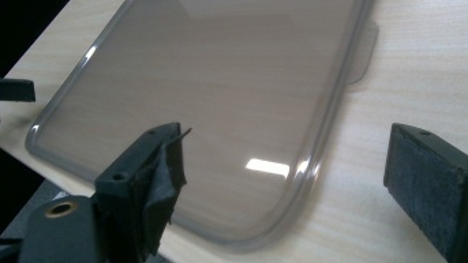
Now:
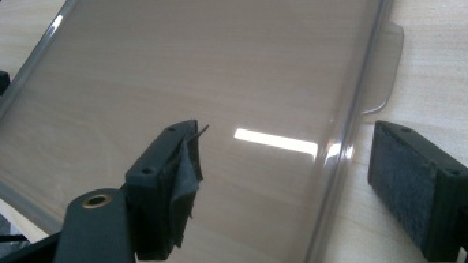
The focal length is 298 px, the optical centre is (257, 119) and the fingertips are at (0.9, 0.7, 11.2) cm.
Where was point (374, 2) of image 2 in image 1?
[358, 7]
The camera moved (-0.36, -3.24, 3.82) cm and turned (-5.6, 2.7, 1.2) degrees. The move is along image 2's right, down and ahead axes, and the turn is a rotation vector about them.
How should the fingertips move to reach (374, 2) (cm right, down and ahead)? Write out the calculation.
Same point in image 1: (358, 7)
Lens distortion: small
With the camera's turn undone = (358, 7) rotated by (5.6, -2.7, -1.2) degrees = (344, -28)
Parallax in x = 344 − 374 = -30 px
Pixels from centre = 344 − 257 = 87 px
Depth = (focal length × move right − pixels from centre × move ahead) / parallax = (298 × (-0.36) − 87 × 3.82) / (-30) = (-107.28 − 332.34) / (-30) = -439.62 / (-30) = 14.7 cm
Right of the camera = (x − centre x) × depth / focal length = (374 − 257) × 14.7 / 298 = 5.8 cm
Down from the camera = (y − centre y) × depth / focal length = (2 − 119) × 14.7 / 298 = -5.8 cm
From the fingertips = (right, down, depth) − fingertips = (5.8, -5.8, 14.7) − (0.9, 0.7, 11.2) = (4.9, -6.5, 3.5) cm
Would closing now pinch that exact spot? no
